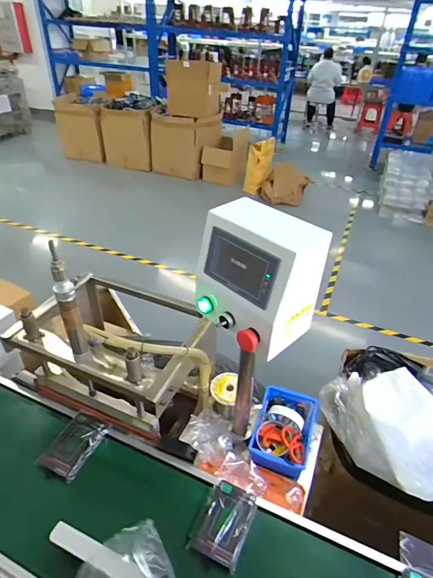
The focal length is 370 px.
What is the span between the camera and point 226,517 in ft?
2.262

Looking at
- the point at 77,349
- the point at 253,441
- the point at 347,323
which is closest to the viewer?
the point at 77,349

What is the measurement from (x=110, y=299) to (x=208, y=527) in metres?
1.331

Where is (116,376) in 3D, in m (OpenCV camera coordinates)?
(-0.194, 0.170, 0.717)

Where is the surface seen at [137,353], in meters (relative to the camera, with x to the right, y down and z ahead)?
(-0.146, 0.119, 0.681)

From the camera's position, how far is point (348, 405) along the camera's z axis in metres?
1.140

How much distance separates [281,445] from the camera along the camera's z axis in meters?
0.868

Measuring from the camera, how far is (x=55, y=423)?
86.7cm

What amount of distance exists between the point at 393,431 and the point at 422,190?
2.076 m

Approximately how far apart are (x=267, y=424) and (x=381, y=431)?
379 millimetres

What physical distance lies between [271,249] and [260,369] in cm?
159.8

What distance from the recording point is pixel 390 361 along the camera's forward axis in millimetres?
1356

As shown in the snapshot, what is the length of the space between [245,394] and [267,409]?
0.456 feet

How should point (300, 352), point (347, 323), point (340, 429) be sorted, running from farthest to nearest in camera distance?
point (347, 323) > point (300, 352) > point (340, 429)

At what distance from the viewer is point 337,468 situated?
1.052 meters

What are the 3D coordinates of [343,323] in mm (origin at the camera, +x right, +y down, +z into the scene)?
(788, 211, 2292)

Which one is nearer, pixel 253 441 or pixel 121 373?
pixel 121 373

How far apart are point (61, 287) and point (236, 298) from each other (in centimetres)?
30.8

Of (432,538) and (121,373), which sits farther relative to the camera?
(432,538)

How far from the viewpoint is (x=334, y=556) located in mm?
655

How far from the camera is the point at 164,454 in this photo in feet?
2.613

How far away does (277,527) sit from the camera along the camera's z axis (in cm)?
68.9
